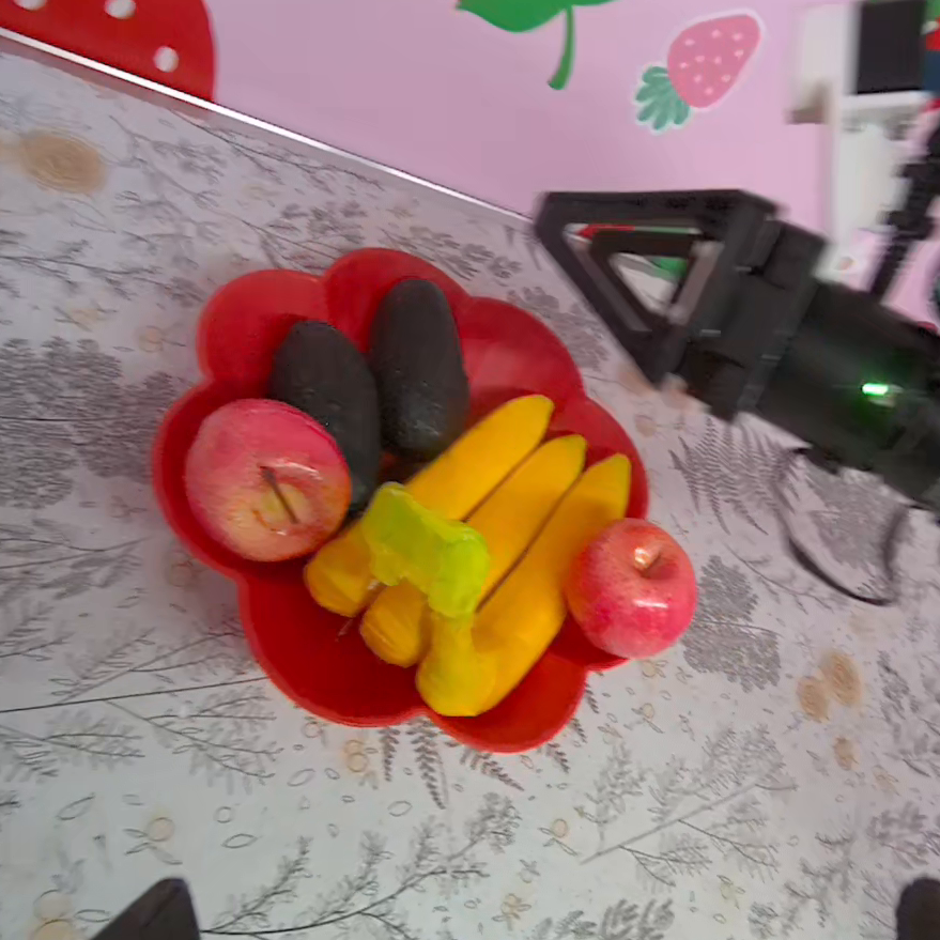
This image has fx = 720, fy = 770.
The small red-pink apple at (630, 592) is the destination. Which way should the red flower-shaped fruit bowl at (317, 659) be pushed: left or right?
right
Against the small red-pink apple at (630, 592), is the dark bumpy oval fruit at (416, 352) positioned right or left in this shot?
left
From this view, does the small red-pink apple at (630, 592) appear narrower than 14 centimetres? Yes or no?
yes
Which vertical direction in the frame gets the dark bumpy oval fruit at (416, 352) over to the small red-pink apple at (630, 592)?
down
In the photo, compared with the dark bumpy oval fruit at (416, 352), is the red flower-shaped fruit bowl at (317, 659) down or up?
down
